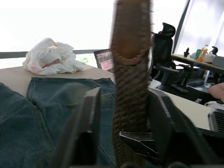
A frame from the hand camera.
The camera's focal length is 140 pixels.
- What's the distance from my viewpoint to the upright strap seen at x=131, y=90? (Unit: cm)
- ~8.9cm
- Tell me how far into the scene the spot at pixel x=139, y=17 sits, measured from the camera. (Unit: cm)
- ~8.4cm
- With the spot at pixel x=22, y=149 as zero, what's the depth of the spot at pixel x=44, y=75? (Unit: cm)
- ~27.0cm
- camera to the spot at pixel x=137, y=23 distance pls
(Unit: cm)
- ~8.5cm
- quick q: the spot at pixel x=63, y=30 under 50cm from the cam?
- no
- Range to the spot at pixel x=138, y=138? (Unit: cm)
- ~9.4cm
